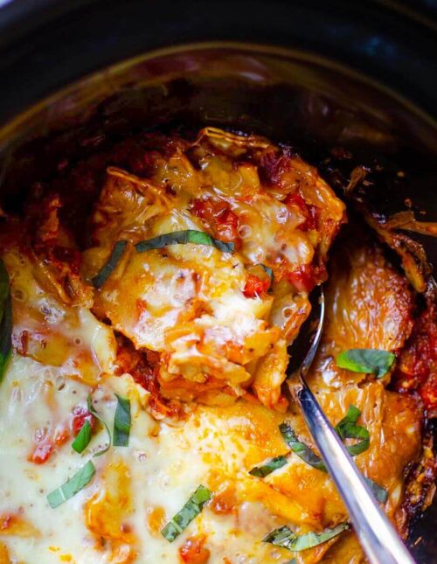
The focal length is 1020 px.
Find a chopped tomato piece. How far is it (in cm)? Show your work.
Location: (218, 219)
Edges: (197, 199), (239, 240)
Size in pixels = sqrt((239 - 197)^2 + (240 - 199)^2) = 59 px
True size: about 2.0 cm
Distance from the camera = focal length * true size / size in pixels = 1020 * 2.0 / 59 = 34.6 cm
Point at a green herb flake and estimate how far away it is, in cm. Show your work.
Location: (183, 240)
Edges: (136, 243), (233, 243)
Size in pixels = 233 - 136 = 97 px
True size: about 3.4 cm
Distance from the camera = focal length * true size / size in pixels = 1020 * 3.4 / 97 = 35.8 cm
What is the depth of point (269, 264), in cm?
35.3
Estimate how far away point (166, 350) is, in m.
0.35
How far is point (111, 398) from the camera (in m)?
0.35
